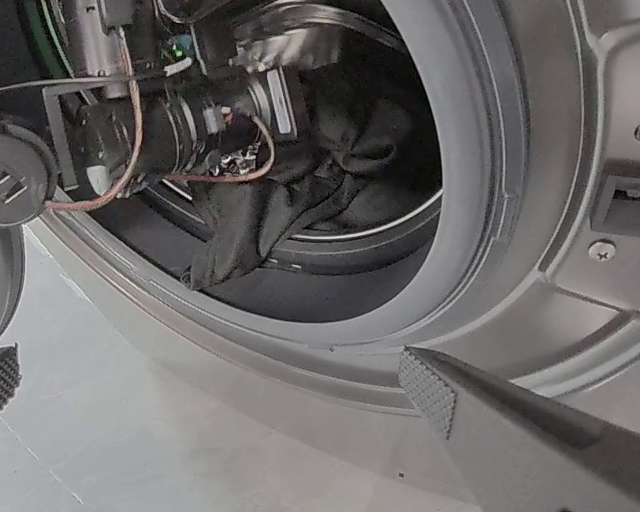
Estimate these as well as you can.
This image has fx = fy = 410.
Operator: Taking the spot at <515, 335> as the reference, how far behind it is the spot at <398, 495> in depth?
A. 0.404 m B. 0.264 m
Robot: B.
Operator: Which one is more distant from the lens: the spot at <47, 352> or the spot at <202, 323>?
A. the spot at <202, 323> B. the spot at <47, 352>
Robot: B.
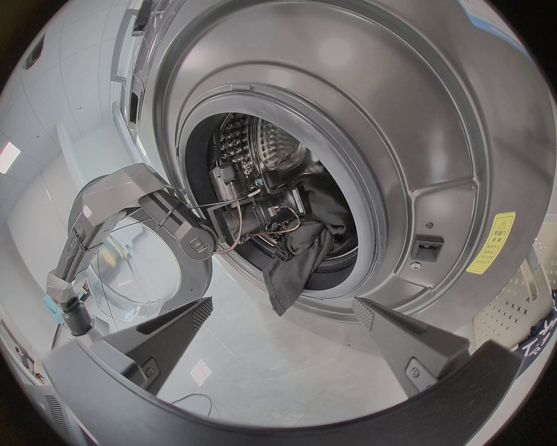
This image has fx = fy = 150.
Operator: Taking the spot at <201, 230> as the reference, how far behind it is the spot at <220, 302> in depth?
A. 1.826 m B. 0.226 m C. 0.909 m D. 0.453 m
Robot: D.
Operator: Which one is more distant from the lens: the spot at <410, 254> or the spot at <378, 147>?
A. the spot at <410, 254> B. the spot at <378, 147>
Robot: A.
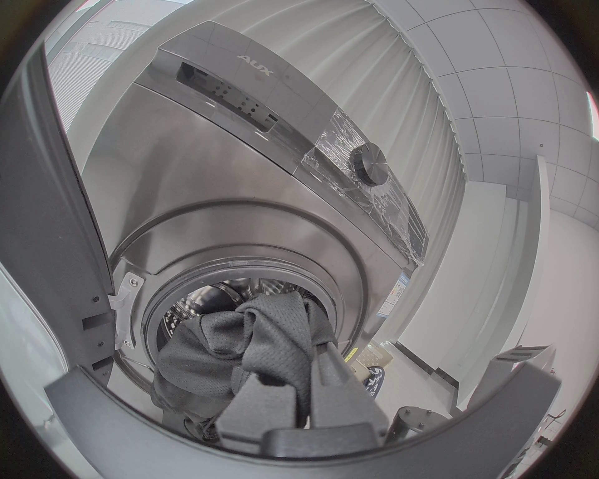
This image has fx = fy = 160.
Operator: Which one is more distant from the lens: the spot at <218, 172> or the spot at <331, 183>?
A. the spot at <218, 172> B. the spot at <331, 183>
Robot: B.
